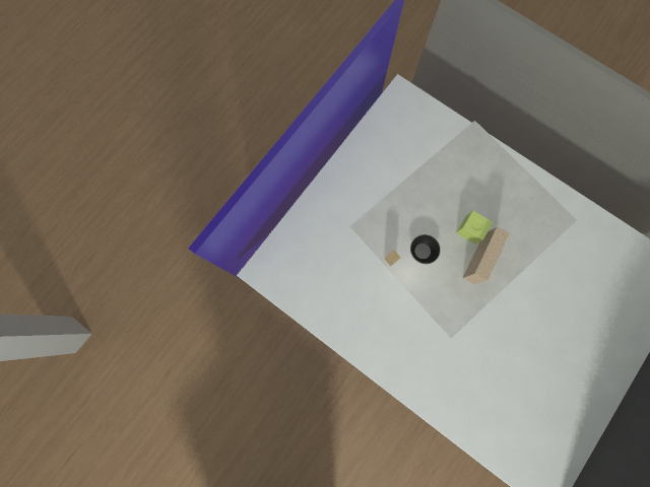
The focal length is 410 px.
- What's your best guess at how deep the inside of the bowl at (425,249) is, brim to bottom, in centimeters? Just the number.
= 3.1
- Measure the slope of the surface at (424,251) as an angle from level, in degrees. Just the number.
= 1
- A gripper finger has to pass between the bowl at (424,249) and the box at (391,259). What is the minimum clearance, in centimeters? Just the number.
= 4.1
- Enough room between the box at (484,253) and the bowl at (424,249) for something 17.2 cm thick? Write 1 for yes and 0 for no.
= 0
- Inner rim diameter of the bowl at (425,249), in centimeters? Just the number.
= 8.2
